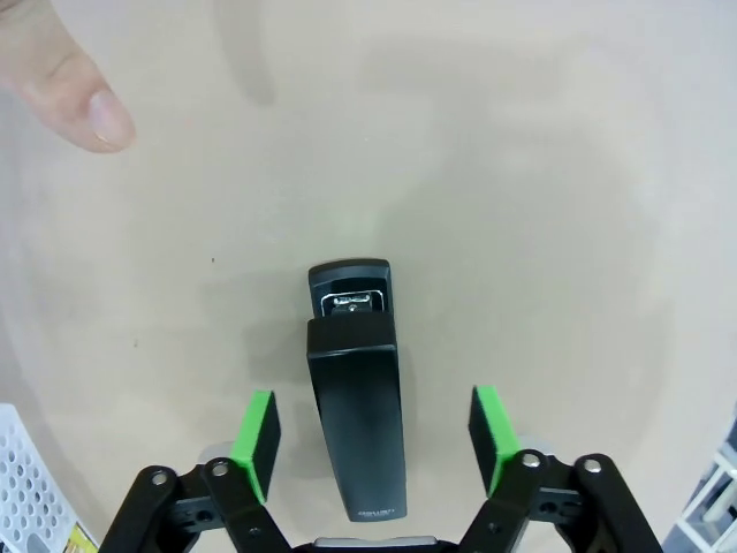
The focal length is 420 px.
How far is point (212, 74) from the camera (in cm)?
13.7
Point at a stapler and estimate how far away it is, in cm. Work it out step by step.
Position in the image: (355, 403)
Edge pixels: (315, 393), (400, 387)
Apparent span = √((400 − 315)² + (393 − 387)²) = 85 px
Physical span ≈ 2.6 cm
Depth = focal length × physical span / apparent span = 420 × 2.6 / 85 = 12.8 cm
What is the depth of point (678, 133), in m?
0.149
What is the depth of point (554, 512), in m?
0.086
